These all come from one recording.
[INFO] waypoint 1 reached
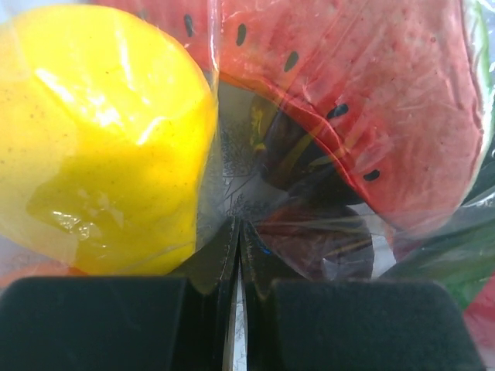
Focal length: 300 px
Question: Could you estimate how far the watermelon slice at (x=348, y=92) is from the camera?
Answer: Approximately 15.2 cm

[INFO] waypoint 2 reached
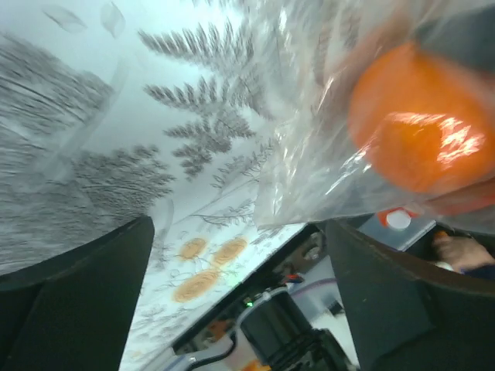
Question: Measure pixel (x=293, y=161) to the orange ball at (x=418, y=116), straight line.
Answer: Approximately 7.2 cm

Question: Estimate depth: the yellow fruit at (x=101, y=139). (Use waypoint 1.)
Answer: Approximately 8.9 cm

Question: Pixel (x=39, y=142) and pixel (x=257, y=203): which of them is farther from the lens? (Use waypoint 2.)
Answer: Pixel (x=257, y=203)

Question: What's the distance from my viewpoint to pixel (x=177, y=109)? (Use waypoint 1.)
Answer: Approximately 9.8 cm

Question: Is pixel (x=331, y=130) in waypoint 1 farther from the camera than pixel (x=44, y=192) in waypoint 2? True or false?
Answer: True

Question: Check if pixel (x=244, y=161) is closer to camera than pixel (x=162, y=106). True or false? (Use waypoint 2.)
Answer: False

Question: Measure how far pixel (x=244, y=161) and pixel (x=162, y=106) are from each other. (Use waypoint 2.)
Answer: Approximately 6.0 cm

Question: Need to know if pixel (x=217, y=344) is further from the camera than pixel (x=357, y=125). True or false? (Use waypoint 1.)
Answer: False

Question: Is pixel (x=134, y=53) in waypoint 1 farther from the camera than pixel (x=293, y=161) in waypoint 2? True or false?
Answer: False

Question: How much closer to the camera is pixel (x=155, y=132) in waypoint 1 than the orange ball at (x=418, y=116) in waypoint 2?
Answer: 3.2 cm

